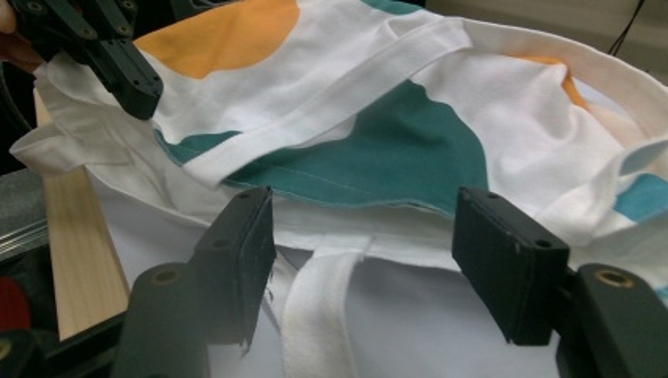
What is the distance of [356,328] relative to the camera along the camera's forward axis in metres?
0.160

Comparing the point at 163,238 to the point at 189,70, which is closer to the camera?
the point at 163,238

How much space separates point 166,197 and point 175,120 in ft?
0.174

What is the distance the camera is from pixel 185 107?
0.238m

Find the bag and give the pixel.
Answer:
(410,142)

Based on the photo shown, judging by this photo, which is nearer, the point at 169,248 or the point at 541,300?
the point at 541,300

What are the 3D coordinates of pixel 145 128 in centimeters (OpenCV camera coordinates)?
(-12.0, -3.9, 21.8)

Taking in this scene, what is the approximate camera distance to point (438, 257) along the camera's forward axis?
0.170m

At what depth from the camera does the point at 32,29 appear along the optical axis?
0.575 feet

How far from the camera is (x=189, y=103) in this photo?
24.0 centimetres

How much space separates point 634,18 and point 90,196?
5.122 feet

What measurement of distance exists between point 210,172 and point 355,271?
0.097m

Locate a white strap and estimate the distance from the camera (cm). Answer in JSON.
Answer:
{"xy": [323, 315], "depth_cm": 9.7}

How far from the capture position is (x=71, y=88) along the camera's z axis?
0.674ft

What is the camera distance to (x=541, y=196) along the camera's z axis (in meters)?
0.195

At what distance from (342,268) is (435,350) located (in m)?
0.070

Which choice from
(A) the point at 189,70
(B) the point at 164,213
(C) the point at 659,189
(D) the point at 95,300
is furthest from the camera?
(A) the point at 189,70

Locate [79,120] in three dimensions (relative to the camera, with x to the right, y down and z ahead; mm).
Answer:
(-165, -44, 221)

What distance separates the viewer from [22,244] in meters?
1.137
